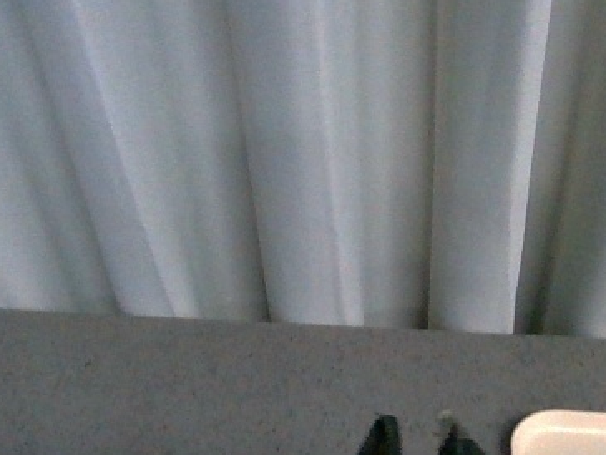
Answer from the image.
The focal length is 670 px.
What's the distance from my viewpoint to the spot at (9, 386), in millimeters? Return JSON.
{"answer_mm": 490}
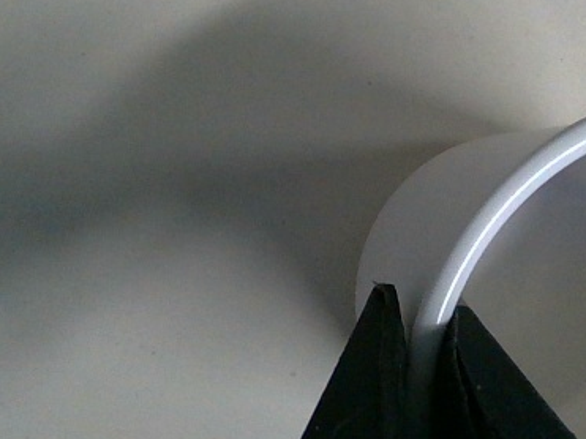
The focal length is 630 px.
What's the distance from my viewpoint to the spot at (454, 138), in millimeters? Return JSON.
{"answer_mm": 162}
